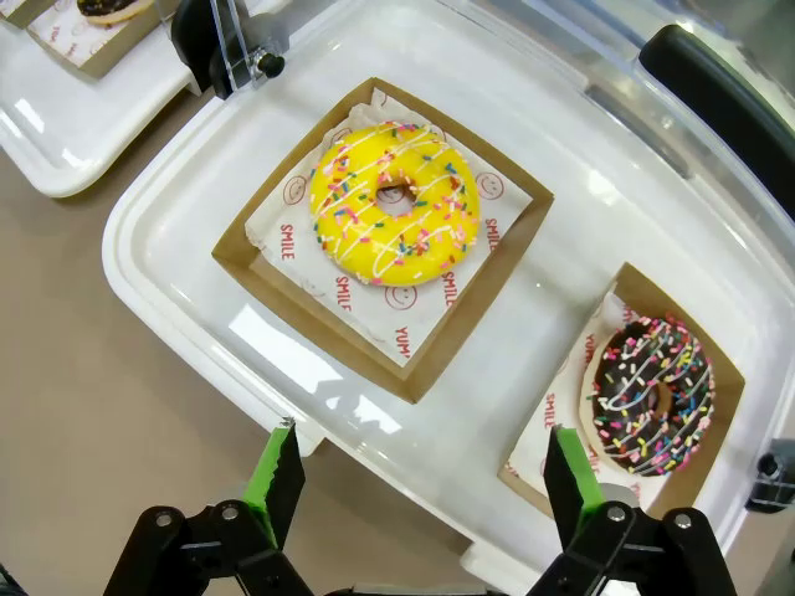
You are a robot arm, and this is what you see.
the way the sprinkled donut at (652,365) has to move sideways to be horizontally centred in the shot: left.
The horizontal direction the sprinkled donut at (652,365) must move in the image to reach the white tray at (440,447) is left.
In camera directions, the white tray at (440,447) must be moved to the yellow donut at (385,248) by 2.9 centimeters to the left, 10.6 centimeters up and 1.9 centimeters back.
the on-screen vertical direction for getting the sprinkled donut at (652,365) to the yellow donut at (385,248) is up
